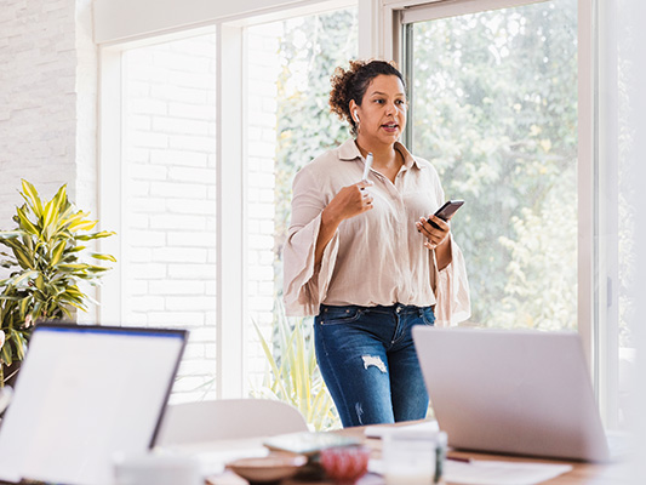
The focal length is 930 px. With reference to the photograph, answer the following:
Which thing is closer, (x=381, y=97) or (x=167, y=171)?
(x=381, y=97)

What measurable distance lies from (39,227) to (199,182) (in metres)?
0.86

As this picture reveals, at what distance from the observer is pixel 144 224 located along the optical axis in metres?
5.00

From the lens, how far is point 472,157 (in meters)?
3.43

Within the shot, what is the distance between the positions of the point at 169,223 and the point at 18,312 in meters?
0.90

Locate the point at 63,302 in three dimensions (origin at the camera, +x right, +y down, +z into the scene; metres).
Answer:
(-1.26, 0.29, 4.50)

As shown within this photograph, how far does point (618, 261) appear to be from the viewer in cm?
302

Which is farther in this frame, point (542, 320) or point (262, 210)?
point (262, 210)

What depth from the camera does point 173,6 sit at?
4580 millimetres

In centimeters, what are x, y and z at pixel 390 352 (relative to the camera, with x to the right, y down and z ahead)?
(19, 30, 256)

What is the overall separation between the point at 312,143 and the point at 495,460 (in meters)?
3.19

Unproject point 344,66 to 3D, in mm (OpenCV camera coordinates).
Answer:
(102, -827, 4343)

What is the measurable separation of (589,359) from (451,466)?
186cm

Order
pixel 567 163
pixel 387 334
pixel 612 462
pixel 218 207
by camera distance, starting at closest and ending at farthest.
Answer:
1. pixel 612 462
2. pixel 387 334
3. pixel 567 163
4. pixel 218 207

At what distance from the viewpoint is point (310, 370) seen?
4.24 m

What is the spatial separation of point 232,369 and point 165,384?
11.2ft

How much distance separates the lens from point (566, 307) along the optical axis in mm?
3158

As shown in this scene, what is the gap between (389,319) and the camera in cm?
253

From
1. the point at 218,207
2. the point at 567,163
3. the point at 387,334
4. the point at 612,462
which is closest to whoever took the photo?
the point at 612,462

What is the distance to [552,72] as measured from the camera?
10.5 feet

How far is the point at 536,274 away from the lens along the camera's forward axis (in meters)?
3.24

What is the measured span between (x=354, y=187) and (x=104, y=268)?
237 cm

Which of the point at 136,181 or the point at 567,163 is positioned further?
the point at 136,181
